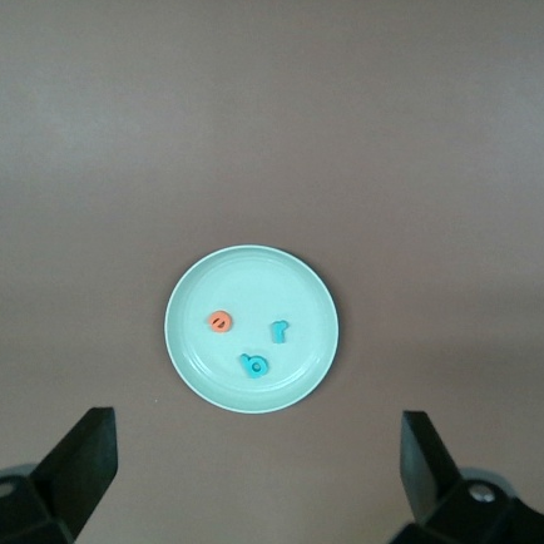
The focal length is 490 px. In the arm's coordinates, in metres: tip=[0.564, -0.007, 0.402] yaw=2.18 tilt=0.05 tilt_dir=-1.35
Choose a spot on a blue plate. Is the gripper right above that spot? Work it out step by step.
Blue plate: at (257, 365)
Where the gripper would land: (298, 265)
Gap right in the image ≈ -0.051 m
Gap up in the image ≈ -0.120 m
Image right, in the arm's axes = (cos(yaw), sin(yaw)) = (cos(2.18), sin(2.18)) = (-0.572, 0.820)
Image up, in the arm's axes = (-sin(yaw), cos(yaw)) = (-0.820, -0.572)
Move = gap right × image right + gap up × image up = -0.051 × (-0.572, 0.820) + (-0.120) × (-0.820, -0.572) = (0.128, 0.027) m
New position = tip + move = (0.564, -0.007) + (0.128, 0.027) = (0.692, 0.020) m
Distance to move = √(0.128² + 0.027²) = 0.131 m
Lined up (within 0.02 m)? 0.131 ≥ 0.02, so no
